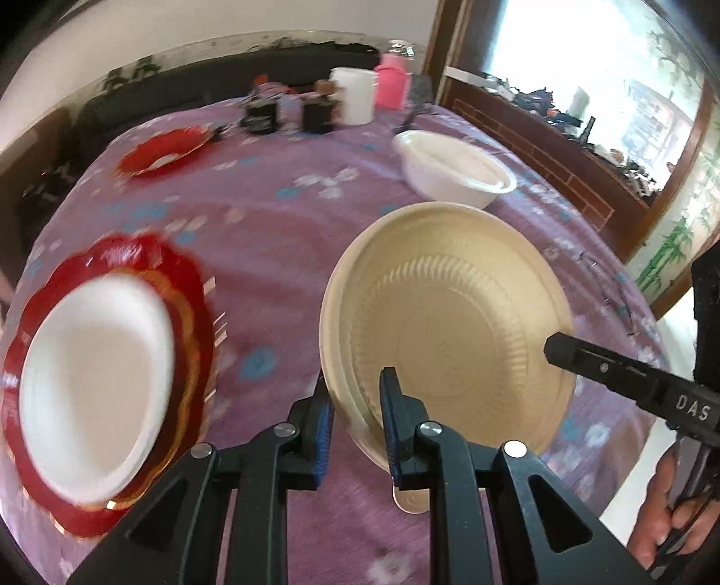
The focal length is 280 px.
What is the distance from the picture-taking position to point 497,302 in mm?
162

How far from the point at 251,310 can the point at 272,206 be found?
124mm

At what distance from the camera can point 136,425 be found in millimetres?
113

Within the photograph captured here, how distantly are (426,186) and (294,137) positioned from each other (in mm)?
238

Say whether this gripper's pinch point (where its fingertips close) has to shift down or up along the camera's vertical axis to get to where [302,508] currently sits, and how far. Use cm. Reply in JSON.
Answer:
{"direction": "down", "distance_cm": 7.4}

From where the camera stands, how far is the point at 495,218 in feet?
0.479

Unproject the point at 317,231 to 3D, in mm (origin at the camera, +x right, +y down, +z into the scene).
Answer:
(-37, -65, 240)

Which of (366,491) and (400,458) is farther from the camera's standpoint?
(366,491)

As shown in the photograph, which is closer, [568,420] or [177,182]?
[568,420]

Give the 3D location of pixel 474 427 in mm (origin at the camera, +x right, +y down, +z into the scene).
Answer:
(66, 71, 138)

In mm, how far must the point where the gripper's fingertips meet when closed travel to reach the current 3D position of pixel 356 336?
19

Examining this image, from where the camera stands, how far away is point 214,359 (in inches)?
4.46

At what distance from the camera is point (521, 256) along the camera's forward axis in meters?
0.150

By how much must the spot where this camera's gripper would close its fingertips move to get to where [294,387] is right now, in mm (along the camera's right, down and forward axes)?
(-39, 15, 27)

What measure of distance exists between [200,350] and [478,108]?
144.9 centimetres

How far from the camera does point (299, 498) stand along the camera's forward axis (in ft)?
0.387

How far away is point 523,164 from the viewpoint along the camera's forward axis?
0.448 metres

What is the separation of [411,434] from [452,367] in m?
0.084

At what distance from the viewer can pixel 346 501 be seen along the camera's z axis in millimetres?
121

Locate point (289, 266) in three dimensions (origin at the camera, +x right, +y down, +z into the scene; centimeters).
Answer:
(-5.5, -2.9, 21.1)

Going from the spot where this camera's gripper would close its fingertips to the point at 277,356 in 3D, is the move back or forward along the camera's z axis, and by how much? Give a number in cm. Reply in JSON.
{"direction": "forward", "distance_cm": 3.6}

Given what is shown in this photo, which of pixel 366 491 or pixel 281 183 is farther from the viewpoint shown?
pixel 281 183

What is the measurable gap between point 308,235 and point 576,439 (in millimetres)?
284

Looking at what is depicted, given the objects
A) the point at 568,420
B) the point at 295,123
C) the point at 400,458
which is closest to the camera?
the point at 400,458

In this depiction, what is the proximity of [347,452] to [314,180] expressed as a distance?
27.4 centimetres

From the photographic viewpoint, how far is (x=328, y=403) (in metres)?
0.094

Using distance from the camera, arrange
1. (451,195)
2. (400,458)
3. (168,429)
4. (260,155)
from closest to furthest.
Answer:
(400,458)
(168,429)
(451,195)
(260,155)
